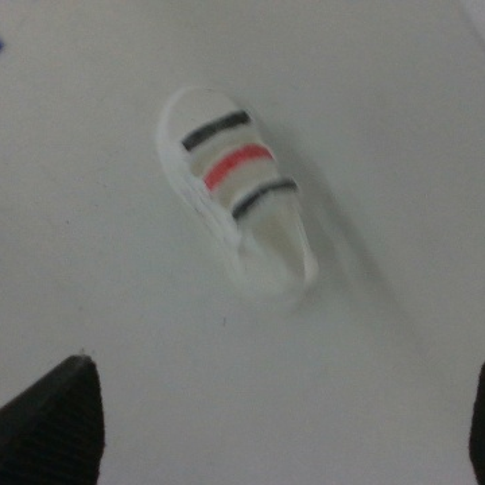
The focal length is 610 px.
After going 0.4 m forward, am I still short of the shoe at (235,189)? no
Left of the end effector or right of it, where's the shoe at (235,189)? left
